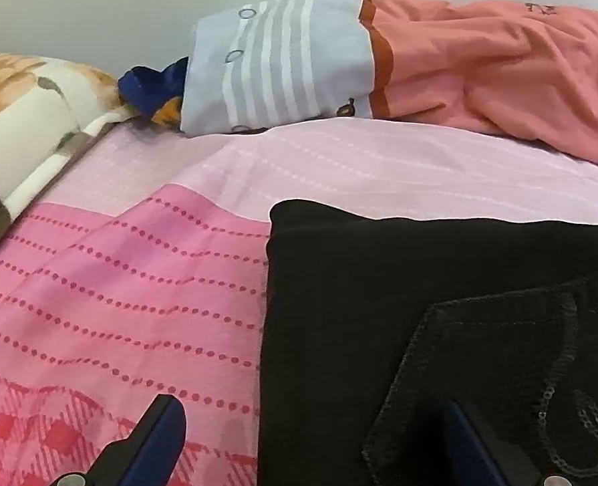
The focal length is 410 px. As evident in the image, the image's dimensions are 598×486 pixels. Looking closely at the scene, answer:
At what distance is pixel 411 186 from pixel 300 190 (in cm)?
6.9

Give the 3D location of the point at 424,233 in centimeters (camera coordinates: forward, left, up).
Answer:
(15.7, -4.9, 0.4)

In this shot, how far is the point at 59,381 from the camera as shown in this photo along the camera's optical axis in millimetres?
155

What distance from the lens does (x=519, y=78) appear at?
0.903ft

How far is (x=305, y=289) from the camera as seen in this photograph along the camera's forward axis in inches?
5.73

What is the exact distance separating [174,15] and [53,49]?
0.184 metres

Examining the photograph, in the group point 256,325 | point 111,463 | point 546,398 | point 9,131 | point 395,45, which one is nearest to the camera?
point 111,463

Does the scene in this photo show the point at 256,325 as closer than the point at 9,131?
Yes

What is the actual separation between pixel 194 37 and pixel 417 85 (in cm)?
19.5

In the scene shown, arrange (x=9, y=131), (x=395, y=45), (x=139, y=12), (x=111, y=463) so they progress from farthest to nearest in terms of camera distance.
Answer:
(x=139, y=12), (x=395, y=45), (x=9, y=131), (x=111, y=463)

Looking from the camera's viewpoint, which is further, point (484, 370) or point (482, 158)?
point (482, 158)

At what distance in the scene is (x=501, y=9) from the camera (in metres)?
0.304

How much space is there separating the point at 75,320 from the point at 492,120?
322 mm

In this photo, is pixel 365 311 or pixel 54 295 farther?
pixel 54 295

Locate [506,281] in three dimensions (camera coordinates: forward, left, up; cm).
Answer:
(13.8, -7.7, -1.3)

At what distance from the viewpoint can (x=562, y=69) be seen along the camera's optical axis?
10.19 inches

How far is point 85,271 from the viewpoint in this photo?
191 mm

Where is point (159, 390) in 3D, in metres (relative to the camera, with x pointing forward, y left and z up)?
(0.157, 0.059, -0.060)

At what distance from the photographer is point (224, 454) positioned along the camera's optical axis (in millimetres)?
136

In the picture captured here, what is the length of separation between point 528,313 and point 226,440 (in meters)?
0.121

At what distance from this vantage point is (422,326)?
5.11 inches

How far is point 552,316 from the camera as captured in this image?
12.6 cm

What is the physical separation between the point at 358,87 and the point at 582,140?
0.189 meters
